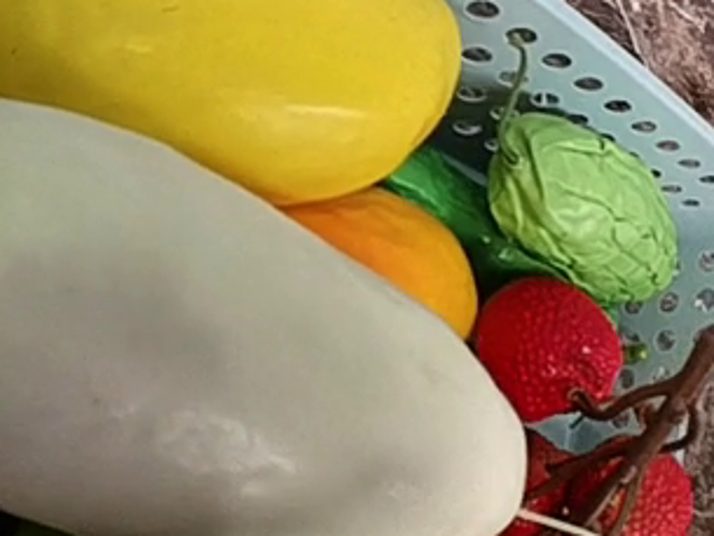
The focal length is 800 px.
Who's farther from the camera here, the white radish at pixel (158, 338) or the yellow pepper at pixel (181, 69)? The yellow pepper.
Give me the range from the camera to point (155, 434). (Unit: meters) About 0.089 metres.
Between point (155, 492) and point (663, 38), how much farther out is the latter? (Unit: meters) About 0.299 metres.
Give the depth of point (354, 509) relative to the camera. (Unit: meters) About 0.112 metres.
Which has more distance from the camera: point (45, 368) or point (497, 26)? Point (497, 26).
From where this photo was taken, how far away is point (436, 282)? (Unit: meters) About 0.193 metres.
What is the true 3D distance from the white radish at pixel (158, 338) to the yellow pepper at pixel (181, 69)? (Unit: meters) About 0.063 metres.
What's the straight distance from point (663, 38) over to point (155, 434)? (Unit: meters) About 0.381 metres.
